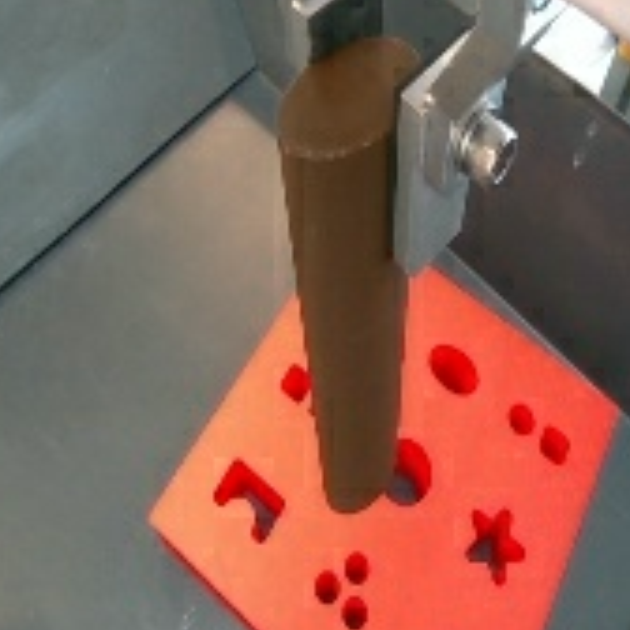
Operator: Give an estimate of the distance between pixel x=219, y=616 and pixel x=444, y=406. (Unit: mm) Roughly is fine. Return JSON.
Robot: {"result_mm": 186}
Operator: I need the actual distance from pixel x=523, y=369 to pixel x=24, y=354, not the on-screen one. (Unit: mm) Roughly is fine. Return JSON.
Robot: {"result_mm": 385}
Operator: Which is farther from the spot the photo was taken from, pixel x=24, y=354 or pixel x=523, y=369? Return JSON.
Robot: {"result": "pixel x=24, y=354"}
Operator: How far is pixel x=54, y=586 located from pixel x=5, y=628 in mm? Roughly is fine. Return JSON.
Robot: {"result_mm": 33}
Operator: Depth estimate for pixel x=5, y=628, please. (Unit: mm) Roughly is fine. Return JSON.
Robot: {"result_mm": 399}
Operator: How far away from the viewer does pixel x=219, y=616 sit in mm? Roughly is fine. Return JSON.
Robot: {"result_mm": 400}
